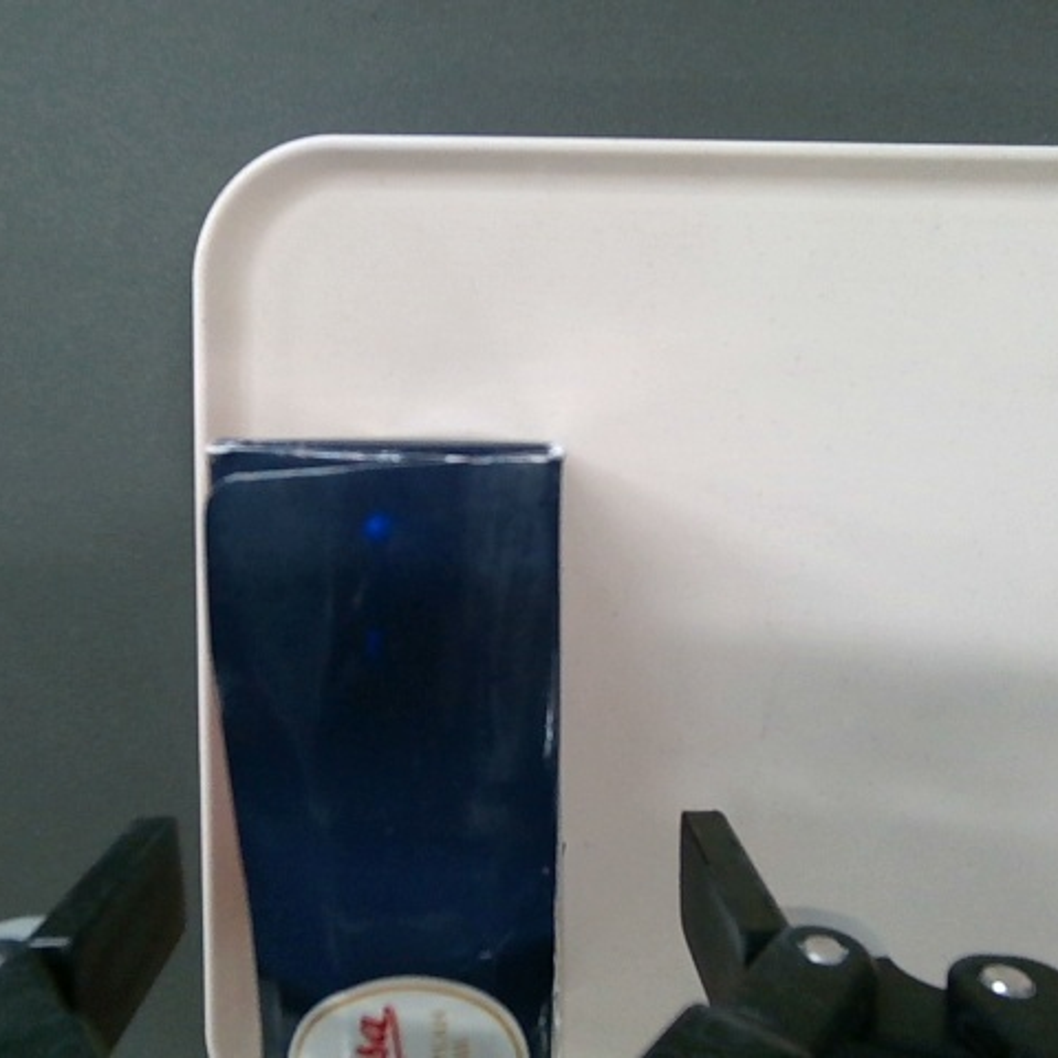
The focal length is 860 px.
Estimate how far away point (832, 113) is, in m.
0.21
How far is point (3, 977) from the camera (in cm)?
10.1
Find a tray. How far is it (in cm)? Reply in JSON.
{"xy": [832, 483], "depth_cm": 21.3}
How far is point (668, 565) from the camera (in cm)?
21.7
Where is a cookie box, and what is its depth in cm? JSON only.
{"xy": [389, 739], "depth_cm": 16.5}
